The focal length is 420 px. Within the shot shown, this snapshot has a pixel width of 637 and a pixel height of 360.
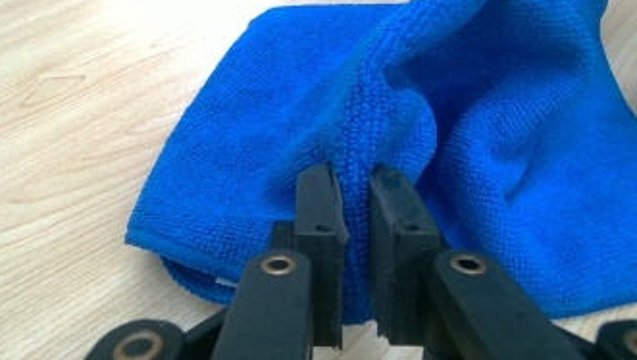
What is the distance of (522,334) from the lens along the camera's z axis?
5.6cm

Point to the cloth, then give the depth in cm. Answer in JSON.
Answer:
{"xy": [493, 118], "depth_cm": 14.3}

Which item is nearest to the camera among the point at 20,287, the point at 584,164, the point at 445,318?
the point at 445,318

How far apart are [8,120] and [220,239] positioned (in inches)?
5.66

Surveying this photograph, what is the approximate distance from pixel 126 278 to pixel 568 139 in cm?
19.3

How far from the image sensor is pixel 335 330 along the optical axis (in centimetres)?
8.0

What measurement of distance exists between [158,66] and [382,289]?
0.181 metres

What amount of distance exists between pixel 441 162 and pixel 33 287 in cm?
15.1

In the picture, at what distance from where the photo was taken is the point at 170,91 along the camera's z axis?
0.670 ft

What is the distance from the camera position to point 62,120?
7.49 inches

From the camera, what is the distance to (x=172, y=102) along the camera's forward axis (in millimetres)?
200

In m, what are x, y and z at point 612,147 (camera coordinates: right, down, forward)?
(0.132, -0.015, 0.190)

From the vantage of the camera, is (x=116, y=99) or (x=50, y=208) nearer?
(x=50, y=208)

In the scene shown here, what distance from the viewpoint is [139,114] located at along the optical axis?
0.638 ft

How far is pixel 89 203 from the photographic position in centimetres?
16.6

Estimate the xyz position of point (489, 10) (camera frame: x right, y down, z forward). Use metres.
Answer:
(0.052, -0.052, 0.127)

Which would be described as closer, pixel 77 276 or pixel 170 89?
pixel 77 276

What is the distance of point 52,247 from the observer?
15.5cm
